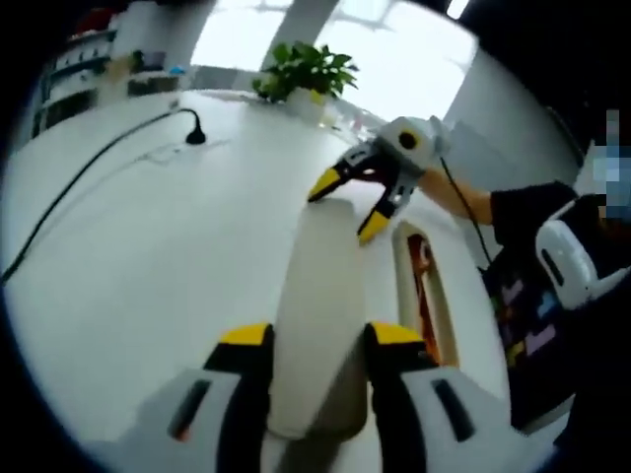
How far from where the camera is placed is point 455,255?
1.143ft

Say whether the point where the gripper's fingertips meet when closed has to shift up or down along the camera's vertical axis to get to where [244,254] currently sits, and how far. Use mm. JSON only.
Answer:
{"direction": "up", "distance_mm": 34}

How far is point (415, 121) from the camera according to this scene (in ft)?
0.65

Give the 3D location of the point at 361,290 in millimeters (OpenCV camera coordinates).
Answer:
(29, 40, 145)

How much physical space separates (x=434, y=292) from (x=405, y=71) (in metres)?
2.56

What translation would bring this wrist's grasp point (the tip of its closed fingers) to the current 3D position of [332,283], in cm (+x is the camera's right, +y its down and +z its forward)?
(1.1, -1.5, 2.3)

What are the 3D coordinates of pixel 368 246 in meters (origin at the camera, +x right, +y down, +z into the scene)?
(0.056, 0.014, 0.240)

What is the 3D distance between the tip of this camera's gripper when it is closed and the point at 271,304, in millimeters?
34

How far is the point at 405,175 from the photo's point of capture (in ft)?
0.83

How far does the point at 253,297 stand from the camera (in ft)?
0.44

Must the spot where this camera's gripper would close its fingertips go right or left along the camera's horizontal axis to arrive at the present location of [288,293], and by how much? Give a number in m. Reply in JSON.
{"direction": "left", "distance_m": 0.020}

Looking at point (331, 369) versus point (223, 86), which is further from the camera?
point (223, 86)

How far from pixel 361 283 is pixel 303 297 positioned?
0.04 meters

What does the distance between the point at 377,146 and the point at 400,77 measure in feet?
7.82

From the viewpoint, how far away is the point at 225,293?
0.13 m

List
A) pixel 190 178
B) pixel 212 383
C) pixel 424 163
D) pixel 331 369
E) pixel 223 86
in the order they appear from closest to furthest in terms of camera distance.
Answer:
pixel 212 383
pixel 331 369
pixel 190 178
pixel 424 163
pixel 223 86

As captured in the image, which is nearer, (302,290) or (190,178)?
(302,290)

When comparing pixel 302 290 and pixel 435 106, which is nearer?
pixel 302 290

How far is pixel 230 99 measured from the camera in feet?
2.16

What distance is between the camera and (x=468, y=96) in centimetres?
152.5

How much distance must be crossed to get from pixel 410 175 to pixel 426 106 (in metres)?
2.35

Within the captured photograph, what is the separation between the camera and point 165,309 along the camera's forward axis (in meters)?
0.10

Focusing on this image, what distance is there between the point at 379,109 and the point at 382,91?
0.807 ft

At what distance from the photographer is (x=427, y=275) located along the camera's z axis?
23.6 centimetres

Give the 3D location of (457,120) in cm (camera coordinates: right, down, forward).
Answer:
(157.1, -131.2, 171.2)

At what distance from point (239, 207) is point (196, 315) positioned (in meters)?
0.12

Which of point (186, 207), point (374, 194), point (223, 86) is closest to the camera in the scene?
point (186, 207)
